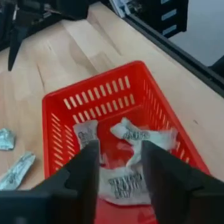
Does the basket at (87, 99) sit beyond the 95 millimetres mark from the camera?
=> Yes.
What is the Euclidean distance between the basket at (87, 99) and the surface at (135, 71), in mm? Leave out the unit.
=> 59
Please tell me whether the surface at (92, 154) or the surface at (135, 71) is farther from the camera.
=> surface at (135, 71)
Estimate how far the surface at (167, 144) lies from the surface at (76, 111) in the physical scene. In mm, please. Leave out the unit.
=> 108
How much farther into the scene does the surface at (76, 111) lie than the surface at (167, 144), in mm? Leave out the unit.
=> 56
Along the viewing direction, how far away is the surface at (159, 181), in mm? Leave out the unit.
=> 80
Please compute the straight-line distance between the surface at (75, 25) and the surface at (167, 117). In mm, please. Leave out the unit.
=> 325
Which of these two is further from the camera: the surface at (75, 25), the surface at (167, 117)?
=> surface at (75, 25)
